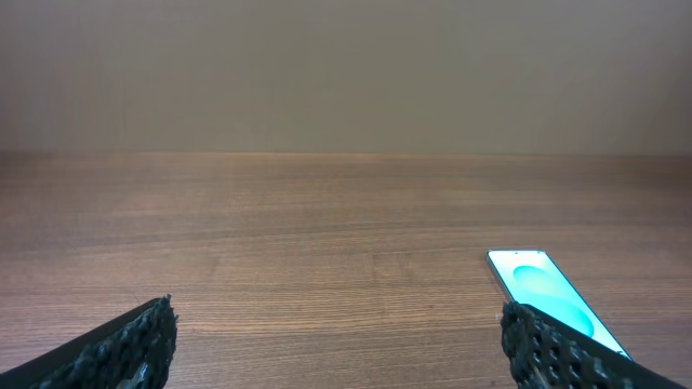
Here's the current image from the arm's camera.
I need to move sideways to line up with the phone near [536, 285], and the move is 0.19 m right.
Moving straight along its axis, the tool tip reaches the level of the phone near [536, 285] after 0.20 m.
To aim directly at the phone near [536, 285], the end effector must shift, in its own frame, down.
